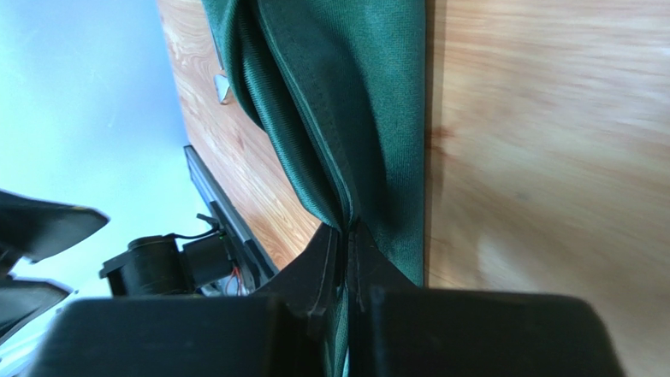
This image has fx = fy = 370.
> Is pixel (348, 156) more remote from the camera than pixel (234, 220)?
no
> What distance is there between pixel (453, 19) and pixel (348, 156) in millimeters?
Roughly 56 millimetres in a straight line.
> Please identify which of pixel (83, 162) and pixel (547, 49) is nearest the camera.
Closer: pixel (547, 49)
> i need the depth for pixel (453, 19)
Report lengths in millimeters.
Looks like 106 millimetres.
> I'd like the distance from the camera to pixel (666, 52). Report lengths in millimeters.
About 67 millimetres from the camera.
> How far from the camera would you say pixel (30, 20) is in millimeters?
The camera is 533 millimetres from pixel (30, 20).
